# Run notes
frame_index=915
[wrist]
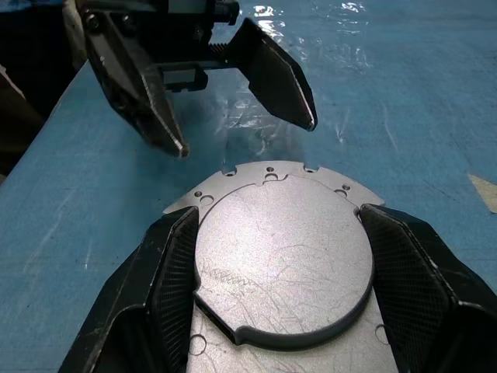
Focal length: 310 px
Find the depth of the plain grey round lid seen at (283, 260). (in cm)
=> 8.5 cm
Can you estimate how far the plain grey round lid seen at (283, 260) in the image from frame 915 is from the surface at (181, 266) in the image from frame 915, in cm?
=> 2.8 cm
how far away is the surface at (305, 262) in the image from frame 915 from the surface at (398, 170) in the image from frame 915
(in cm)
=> 12.8 cm
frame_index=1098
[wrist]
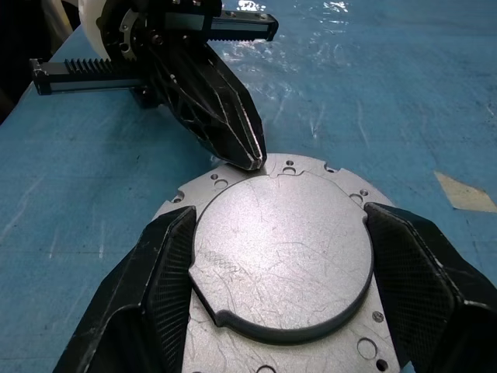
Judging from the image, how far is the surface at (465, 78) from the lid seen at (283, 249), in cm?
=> 28.2 cm
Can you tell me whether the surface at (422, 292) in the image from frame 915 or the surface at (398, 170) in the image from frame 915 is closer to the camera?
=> The surface at (422, 292) in the image from frame 915
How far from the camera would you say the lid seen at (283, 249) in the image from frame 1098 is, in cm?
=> 8.9 cm
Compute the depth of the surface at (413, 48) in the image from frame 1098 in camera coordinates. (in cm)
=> 30.3 cm
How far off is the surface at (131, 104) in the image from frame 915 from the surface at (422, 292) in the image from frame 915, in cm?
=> 10.2 cm
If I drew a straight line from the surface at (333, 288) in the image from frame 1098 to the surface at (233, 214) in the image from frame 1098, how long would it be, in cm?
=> 3.7 cm
